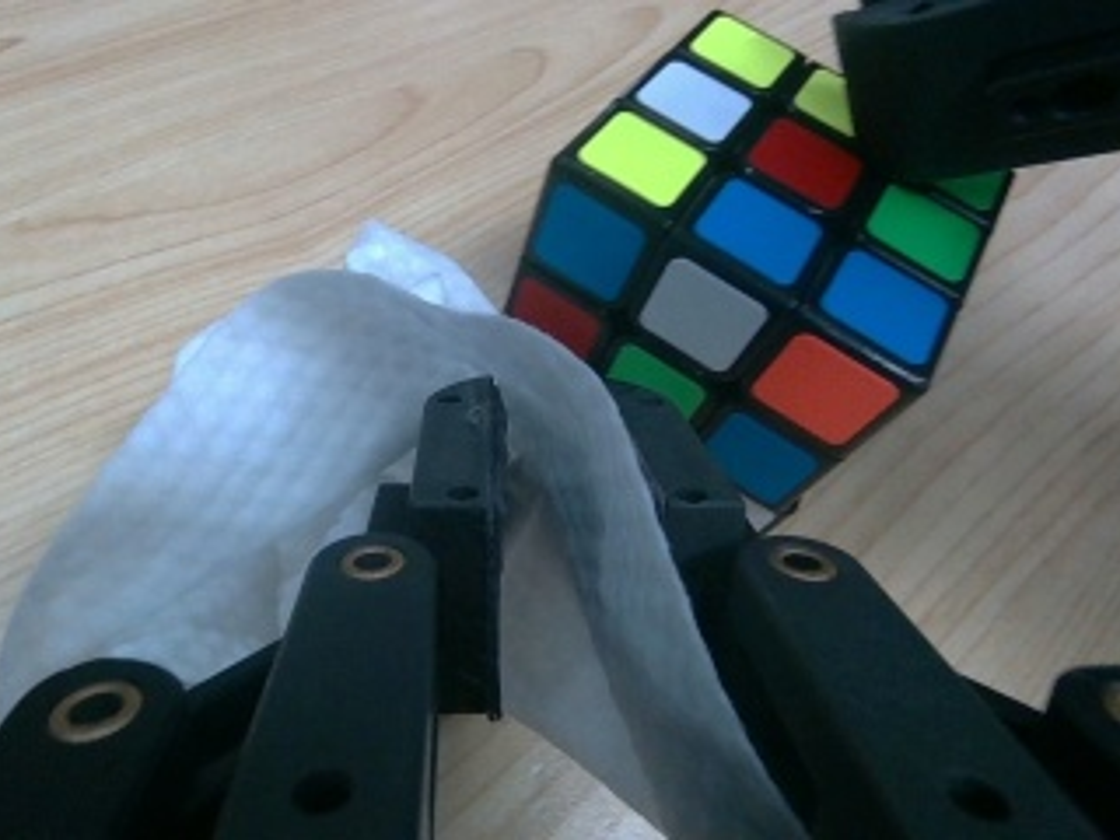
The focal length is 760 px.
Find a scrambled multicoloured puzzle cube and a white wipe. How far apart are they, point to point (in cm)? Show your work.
Scrambled multicoloured puzzle cube: pixel (747, 274), depth ≈ 9.9 cm
White wipe: pixel (246, 467), depth ≈ 10.8 cm
Gap across the image ≈ 7.3 cm
Depth gap = 10.8 − 9.9 = 0.9 cm
Distance = √(gap across the image² + depth gap²) = √(7.3² + 0.9²) = 7.4 cm
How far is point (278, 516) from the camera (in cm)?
10.9
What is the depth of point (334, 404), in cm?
11.8
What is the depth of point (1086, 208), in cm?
21.4
